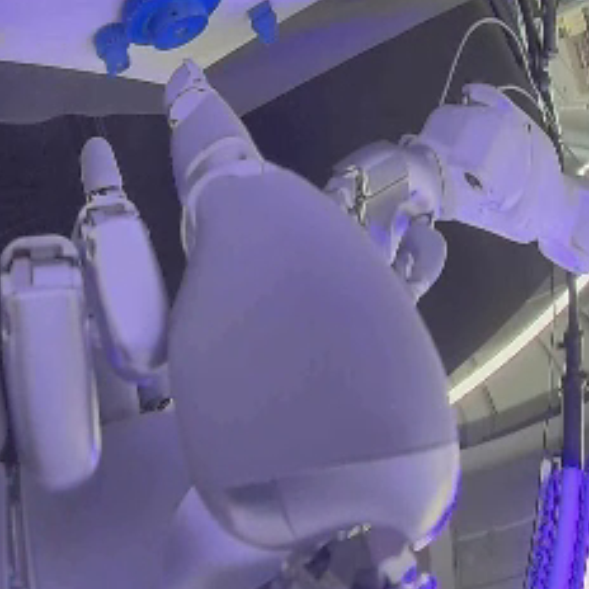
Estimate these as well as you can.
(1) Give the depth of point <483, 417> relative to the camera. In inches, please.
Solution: 126.4 inches from the camera.
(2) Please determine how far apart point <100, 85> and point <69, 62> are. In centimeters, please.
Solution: Estimated: 6.3 centimeters.
